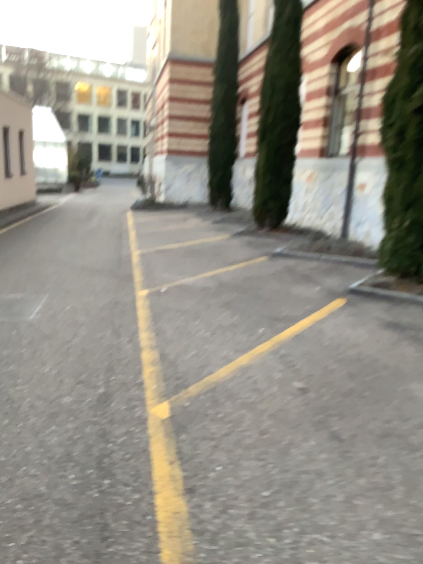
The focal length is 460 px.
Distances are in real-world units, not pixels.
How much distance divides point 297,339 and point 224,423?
165 cm

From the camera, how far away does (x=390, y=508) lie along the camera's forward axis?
2.21 meters

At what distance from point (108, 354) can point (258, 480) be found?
1974 millimetres

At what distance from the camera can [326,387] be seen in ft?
11.4

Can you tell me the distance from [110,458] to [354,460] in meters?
1.36

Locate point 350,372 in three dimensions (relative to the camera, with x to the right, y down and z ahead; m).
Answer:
(1.12, 0.77, 3.72)

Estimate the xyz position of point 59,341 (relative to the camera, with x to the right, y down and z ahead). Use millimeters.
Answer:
(-1382, 600, 4242)

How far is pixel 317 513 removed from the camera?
2.15 meters

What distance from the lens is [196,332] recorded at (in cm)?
456

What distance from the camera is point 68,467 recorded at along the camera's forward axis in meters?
2.46

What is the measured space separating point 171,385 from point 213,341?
97cm

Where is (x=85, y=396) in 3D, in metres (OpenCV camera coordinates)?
(-0.87, 0.84, 3.23)

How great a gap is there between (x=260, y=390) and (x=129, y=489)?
138 centimetres

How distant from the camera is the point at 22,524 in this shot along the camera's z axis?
2033 mm

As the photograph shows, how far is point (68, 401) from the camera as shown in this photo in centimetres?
316

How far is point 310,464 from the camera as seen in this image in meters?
2.54

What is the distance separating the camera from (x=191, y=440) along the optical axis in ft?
8.99

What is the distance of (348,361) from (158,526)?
2.38 m
